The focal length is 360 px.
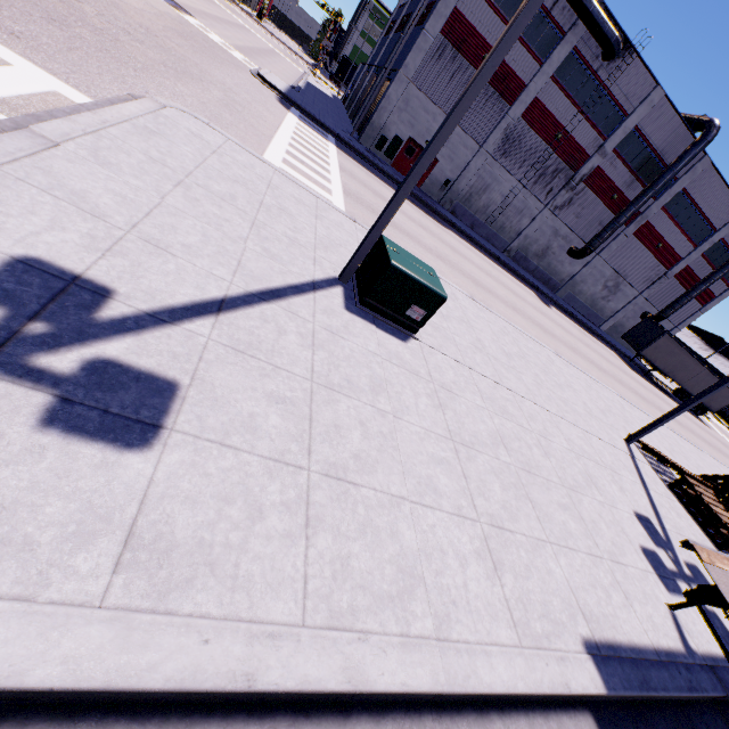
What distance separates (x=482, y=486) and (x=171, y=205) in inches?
236

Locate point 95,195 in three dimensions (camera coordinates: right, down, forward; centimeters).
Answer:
(-328, -206, 444)

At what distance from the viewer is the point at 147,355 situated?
10.8ft

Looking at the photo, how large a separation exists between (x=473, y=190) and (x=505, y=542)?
1226 inches

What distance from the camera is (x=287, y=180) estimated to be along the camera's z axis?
9.56 metres

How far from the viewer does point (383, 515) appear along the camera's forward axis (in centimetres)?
363

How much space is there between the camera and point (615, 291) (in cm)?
3753

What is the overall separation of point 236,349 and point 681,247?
45751mm

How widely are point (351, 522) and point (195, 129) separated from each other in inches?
354

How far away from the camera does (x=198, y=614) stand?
87.8 inches

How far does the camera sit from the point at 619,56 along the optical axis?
25.0 m

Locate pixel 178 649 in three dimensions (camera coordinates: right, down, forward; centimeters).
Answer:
(-105, 160, 205)

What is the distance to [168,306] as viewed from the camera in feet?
12.7

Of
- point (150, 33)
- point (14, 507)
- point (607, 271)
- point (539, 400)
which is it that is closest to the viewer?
point (14, 507)

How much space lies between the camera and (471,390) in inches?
282

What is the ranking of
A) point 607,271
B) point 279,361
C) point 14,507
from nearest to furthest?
point 14,507 → point 279,361 → point 607,271

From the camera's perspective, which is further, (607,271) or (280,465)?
(607,271)

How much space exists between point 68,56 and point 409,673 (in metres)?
11.8

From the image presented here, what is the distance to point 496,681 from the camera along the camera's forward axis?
10.1 ft

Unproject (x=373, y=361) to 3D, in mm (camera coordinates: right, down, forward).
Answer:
(132, -44, 5633)

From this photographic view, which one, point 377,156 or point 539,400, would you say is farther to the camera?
point 377,156

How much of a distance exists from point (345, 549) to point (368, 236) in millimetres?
5160

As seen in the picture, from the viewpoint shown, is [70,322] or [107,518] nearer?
[107,518]
